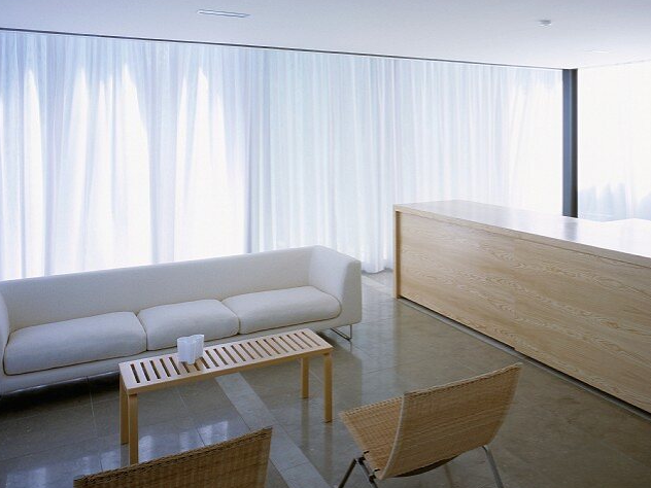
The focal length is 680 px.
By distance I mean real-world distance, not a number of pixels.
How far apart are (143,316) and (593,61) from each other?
5.68 m

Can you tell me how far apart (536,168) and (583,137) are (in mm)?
797

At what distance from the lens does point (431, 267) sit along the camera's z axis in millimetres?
5979

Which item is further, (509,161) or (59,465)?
(509,161)

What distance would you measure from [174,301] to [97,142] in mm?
2027

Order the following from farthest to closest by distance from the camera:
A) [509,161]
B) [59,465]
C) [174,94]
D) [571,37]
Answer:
[509,161] → [174,94] → [571,37] → [59,465]

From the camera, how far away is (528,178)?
8.85m

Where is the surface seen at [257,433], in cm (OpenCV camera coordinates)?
(-22, 61, 224)

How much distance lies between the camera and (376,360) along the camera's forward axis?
16.0 ft

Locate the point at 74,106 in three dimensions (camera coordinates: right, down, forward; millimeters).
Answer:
(-2214, -1230, 6342)

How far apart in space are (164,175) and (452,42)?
303 centimetres

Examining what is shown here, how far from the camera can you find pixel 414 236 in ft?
20.4

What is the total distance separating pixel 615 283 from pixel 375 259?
14.1 ft

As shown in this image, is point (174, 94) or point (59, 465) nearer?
point (59, 465)

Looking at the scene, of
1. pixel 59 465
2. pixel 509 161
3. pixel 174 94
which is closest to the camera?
pixel 59 465

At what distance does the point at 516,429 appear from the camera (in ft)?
11.9

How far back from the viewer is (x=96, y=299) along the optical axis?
5.01 metres

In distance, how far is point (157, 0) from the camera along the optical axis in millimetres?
4432

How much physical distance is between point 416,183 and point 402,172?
0.84 ft

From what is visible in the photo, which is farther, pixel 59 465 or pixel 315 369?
pixel 315 369

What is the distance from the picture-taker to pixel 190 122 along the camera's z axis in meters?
6.83

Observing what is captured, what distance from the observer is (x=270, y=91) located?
23.6ft

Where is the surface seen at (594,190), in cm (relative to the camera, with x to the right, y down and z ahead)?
(360, -71, 867)
